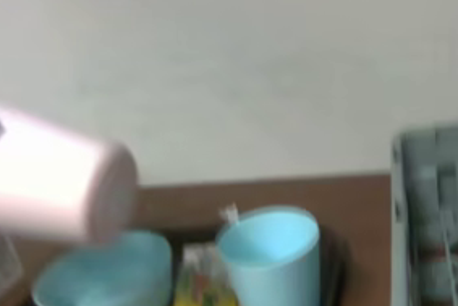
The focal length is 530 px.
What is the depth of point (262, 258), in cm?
42.9
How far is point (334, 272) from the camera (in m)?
0.48
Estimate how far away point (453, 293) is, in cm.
41.1
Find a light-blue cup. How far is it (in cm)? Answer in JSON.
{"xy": [267, 243], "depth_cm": 42.6}
